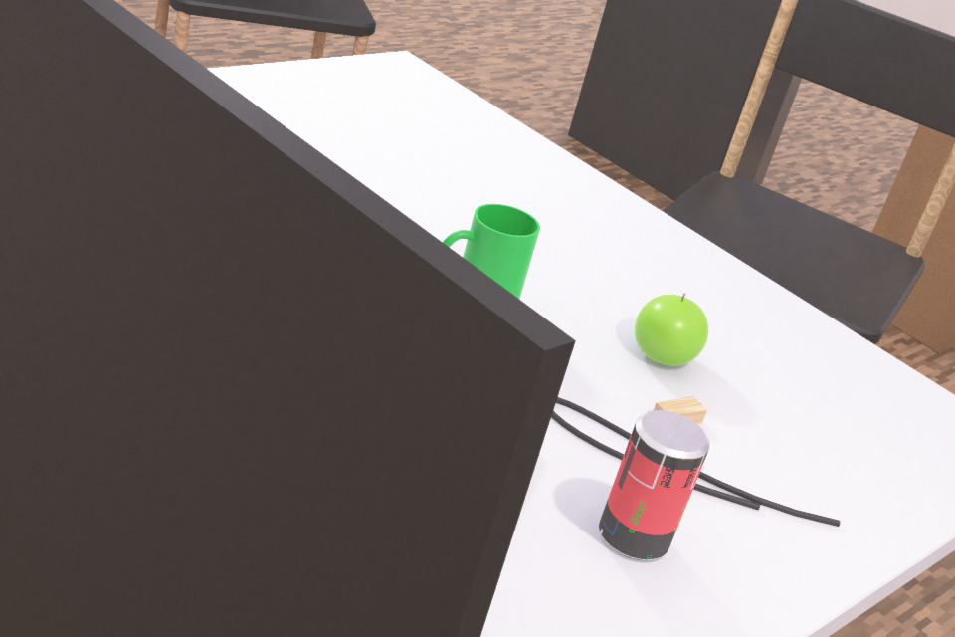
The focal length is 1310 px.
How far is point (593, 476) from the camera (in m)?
1.247
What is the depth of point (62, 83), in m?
0.819
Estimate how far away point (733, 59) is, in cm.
333.7
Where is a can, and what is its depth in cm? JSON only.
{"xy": [654, 485], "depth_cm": 111.0}
